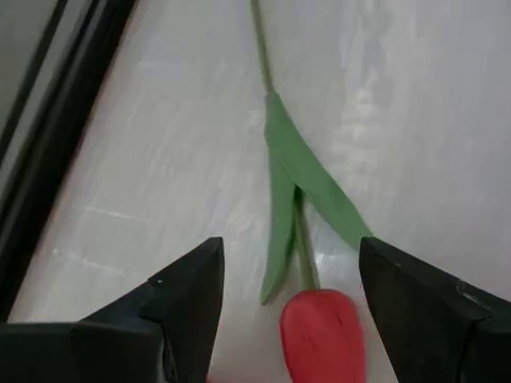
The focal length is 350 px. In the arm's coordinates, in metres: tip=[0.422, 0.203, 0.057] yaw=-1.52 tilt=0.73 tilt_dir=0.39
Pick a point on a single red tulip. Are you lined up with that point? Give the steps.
Single red tulip: pixel (320, 330)
Where the gripper would land if lowered straight down: (316, 273)
Error right in the image ≈ 0.002 m
Error up in the image ≈ -0.024 m
Image right, in the arm's axes = (cos(yaw), sin(yaw)) = (cos(-1.52), sin(-1.52)) = (0.051, -0.999)
Image up, in the arm's axes = (-sin(yaw), cos(yaw)) = (0.999, 0.051)
Move = error right * image right + error up * image up = 0.002 * (0.051, -0.999) + (-0.024) * (0.999, 0.051) = (-0.024, -0.003) m
Target = tip + move = (0.422, 0.203) + (-0.024, -0.003) = (0.398, 0.200) m
Distance to move = sqrt((-0.024)^2 + (-0.003)^2) = 0.024 m
Lined up (within 0.02 m)? 0.024 >= 0.02, so no
